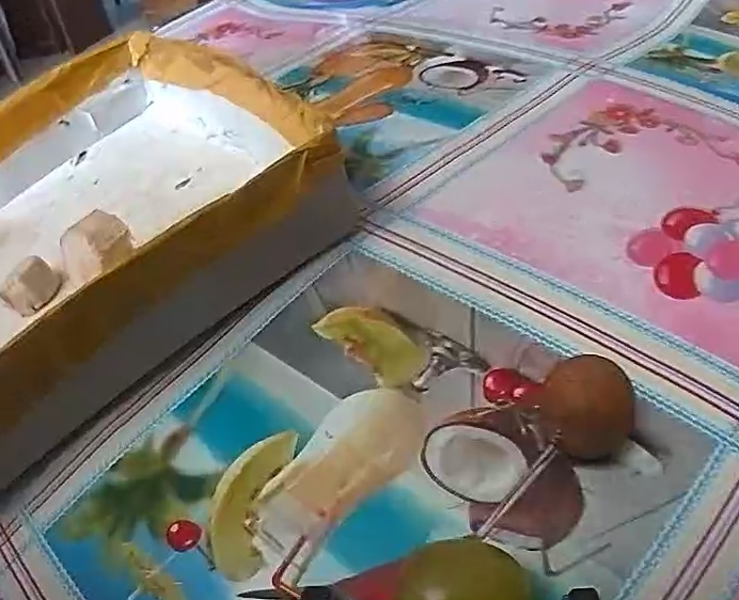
Distance of the spot at column 389, row 11 from the lens, in millimetres? A rough figure will do. Answer: 385 mm
Looking at this photo, what's the depth of the spot at column 722, row 237, in millimetres? A rough figure will do. Answer: 187 mm
How far away from the viewer does the spot at column 530, row 111 sit, in millimetres? A rough figure will do. Answer: 260 mm
Which is farther from the spot the photo was taken from, the spot at column 131, row 95 or the spot at column 421, row 248? Answer: the spot at column 131, row 95
depth from camera for the spot at column 244, row 316
(in millimetres) A rough figure will do. Answer: 199 mm
Using depth, how far is the spot at column 389, row 11 from the spot at column 530, row 111, in millimetres? A rough figure will do. Answer: 171 mm
